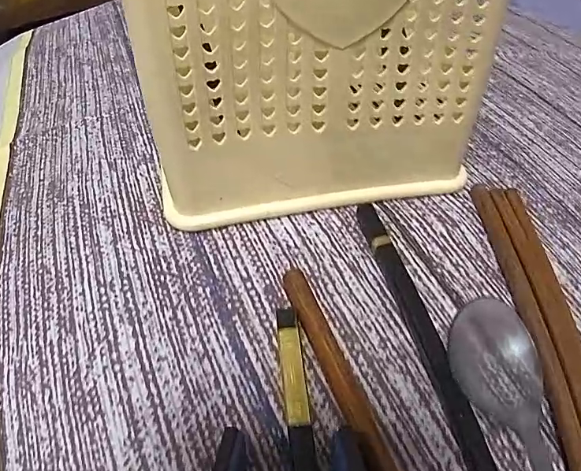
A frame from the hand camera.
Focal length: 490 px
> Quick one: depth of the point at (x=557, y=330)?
14.6 centimeters
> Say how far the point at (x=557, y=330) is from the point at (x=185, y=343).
12.6 centimeters
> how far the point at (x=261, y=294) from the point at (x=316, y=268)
2.2 centimeters
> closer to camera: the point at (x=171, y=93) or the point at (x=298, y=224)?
The point at (x=171, y=93)
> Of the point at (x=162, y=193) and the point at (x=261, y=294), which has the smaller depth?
The point at (x=261, y=294)
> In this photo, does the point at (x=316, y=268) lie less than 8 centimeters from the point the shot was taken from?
Nope
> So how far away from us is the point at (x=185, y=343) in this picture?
14.9 centimeters
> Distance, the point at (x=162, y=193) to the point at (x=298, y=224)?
6.0 centimeters
